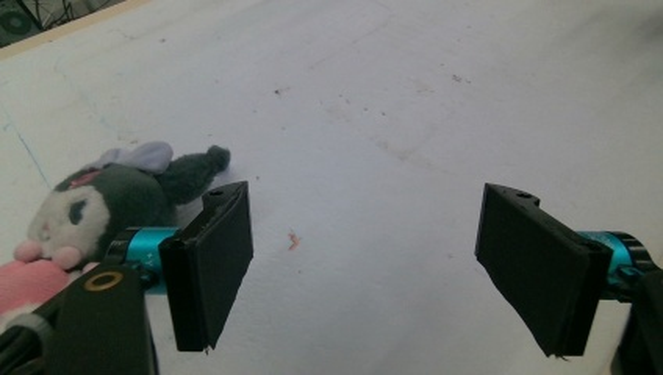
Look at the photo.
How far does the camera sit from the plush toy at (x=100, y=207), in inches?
5.9 inches
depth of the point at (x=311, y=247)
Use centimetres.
19.2 centimetres
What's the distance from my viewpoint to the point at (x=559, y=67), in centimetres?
27.5 centimetres
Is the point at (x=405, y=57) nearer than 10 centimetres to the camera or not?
no
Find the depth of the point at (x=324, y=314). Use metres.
0.169 metres
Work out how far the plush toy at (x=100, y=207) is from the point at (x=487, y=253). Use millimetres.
158 millimetres
